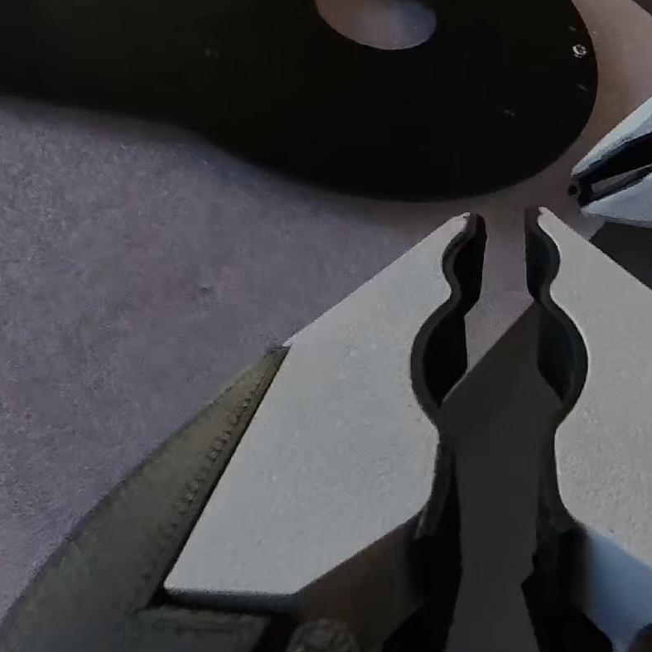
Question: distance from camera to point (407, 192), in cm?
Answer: 18.6 cm

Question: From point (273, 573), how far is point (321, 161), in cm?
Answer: 13.6 cm

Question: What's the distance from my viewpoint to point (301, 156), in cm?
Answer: 18.9 cm

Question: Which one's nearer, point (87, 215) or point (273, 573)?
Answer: point (273, 573)

